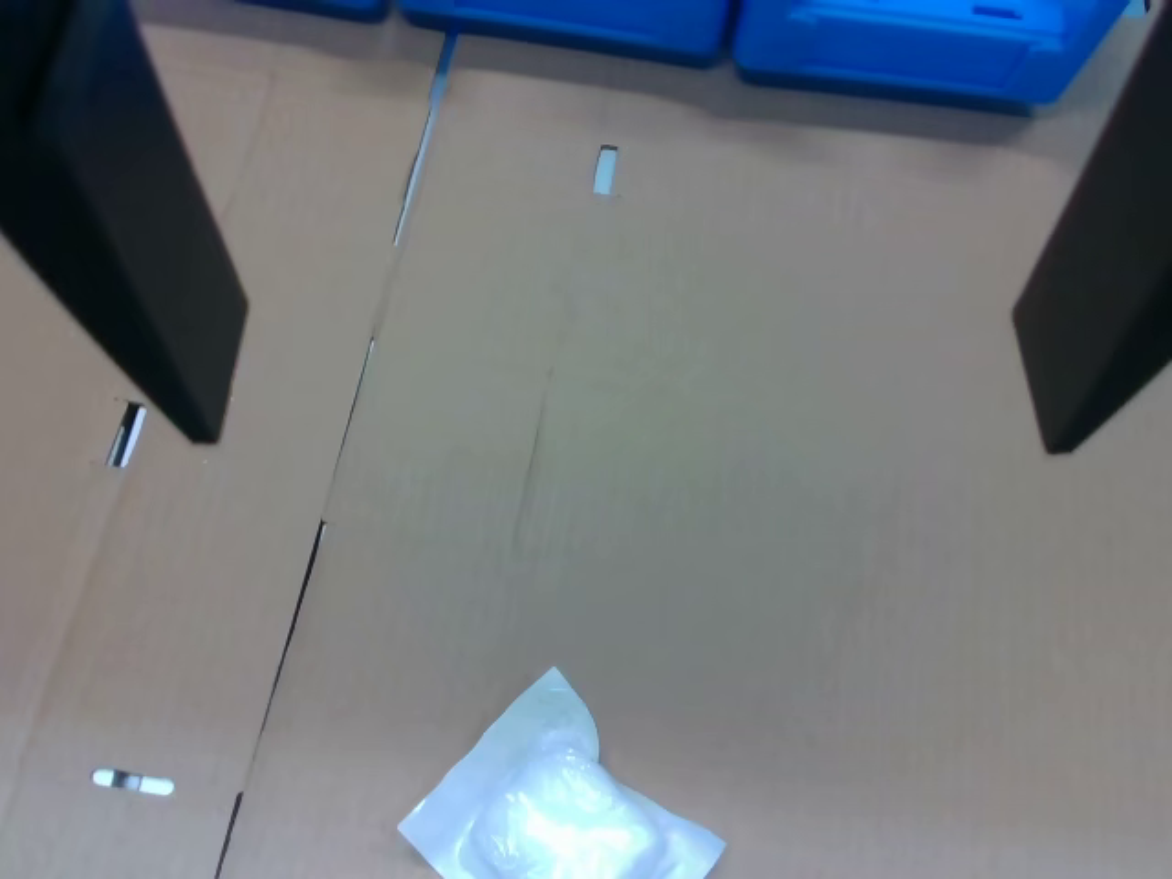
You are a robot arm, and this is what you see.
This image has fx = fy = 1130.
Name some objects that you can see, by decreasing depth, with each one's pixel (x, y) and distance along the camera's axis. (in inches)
1. blue plastic bin: [1011, 52]; 19.3 in
2. white plastic package: [533, 799]; 13.8 in

